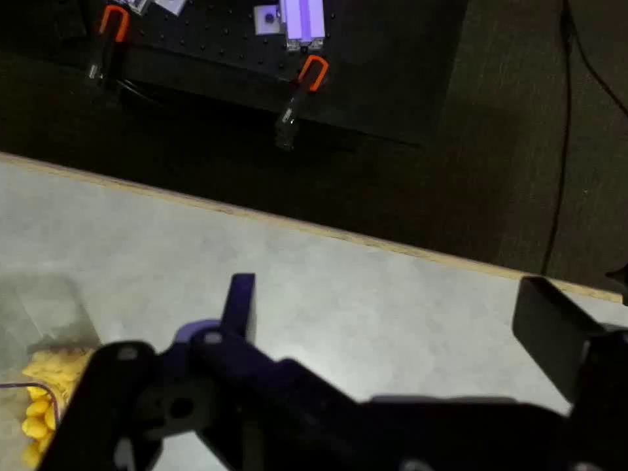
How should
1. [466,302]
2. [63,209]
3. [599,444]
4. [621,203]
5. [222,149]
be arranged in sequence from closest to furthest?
[599,444]
[63,209]
[466,302]
[222,149]
[621,203]

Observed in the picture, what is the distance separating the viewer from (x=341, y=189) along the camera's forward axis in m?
1.451

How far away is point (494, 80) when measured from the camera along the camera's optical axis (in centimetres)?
147.0

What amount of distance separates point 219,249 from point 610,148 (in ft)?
4.594

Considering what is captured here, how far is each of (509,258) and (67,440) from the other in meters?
1.563

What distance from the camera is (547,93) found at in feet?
4.878

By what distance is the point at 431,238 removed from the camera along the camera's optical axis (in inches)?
58.30

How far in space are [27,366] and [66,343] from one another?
5.2 centimetres

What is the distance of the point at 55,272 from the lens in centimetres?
59.4

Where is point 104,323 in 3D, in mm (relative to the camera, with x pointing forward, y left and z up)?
(604, 267, -112)

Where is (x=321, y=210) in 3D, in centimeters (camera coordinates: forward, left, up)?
(144.9, -2.2, 7.6)

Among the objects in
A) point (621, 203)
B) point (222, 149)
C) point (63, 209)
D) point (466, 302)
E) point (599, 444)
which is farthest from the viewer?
point (621, 203)

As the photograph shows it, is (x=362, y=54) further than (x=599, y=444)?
Yes

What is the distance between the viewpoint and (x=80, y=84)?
1385mm

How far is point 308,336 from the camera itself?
633mm

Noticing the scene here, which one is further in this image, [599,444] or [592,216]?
[592,216]

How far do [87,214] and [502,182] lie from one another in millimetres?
1251

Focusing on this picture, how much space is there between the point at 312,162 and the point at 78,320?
948mm

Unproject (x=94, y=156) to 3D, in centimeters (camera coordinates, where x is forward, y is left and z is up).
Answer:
(139.6, 64.6, 23.2)

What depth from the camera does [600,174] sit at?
1514 millimetres

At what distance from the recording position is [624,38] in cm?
149.7

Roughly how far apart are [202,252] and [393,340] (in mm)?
278
